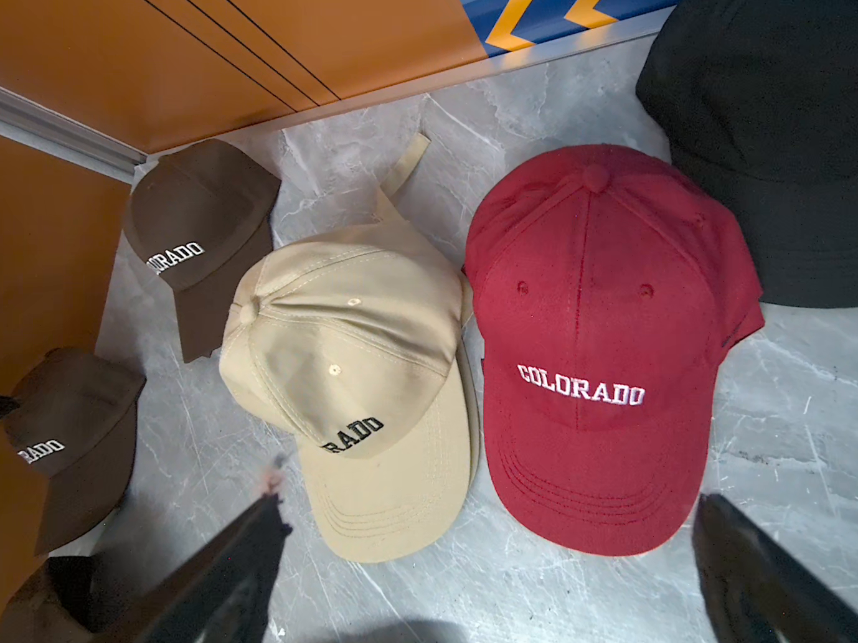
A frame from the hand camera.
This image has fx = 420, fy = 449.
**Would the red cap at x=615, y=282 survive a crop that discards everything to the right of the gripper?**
no

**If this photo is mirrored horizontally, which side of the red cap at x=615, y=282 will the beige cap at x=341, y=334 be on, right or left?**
right

